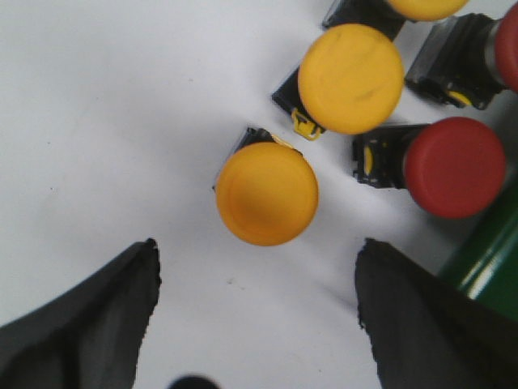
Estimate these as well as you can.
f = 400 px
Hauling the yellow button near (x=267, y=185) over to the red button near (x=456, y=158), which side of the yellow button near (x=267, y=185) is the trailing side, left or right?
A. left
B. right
A
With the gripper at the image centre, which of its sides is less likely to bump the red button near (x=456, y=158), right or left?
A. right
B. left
B
